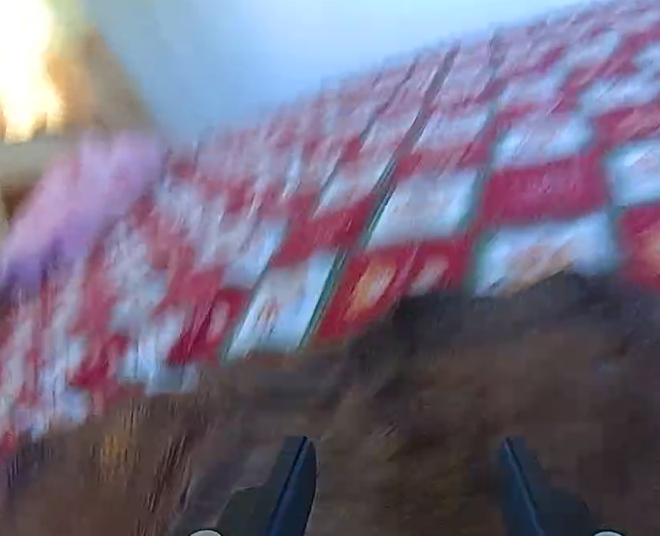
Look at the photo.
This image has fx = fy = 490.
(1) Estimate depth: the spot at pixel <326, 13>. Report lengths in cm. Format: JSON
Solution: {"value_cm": 203}
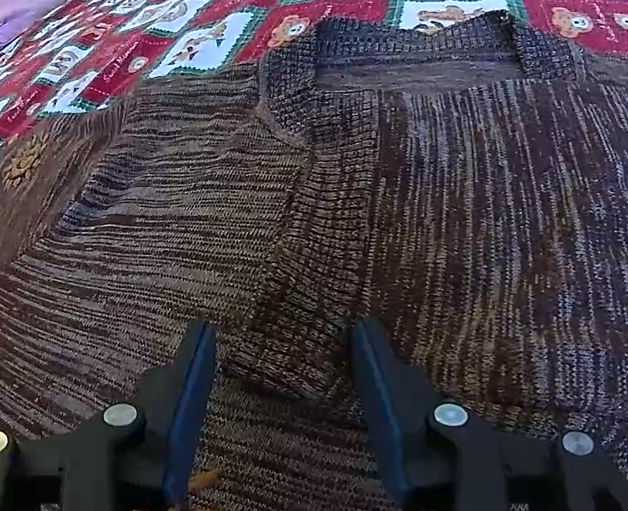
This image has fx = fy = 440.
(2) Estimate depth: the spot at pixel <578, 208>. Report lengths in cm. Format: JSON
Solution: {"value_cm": 13}
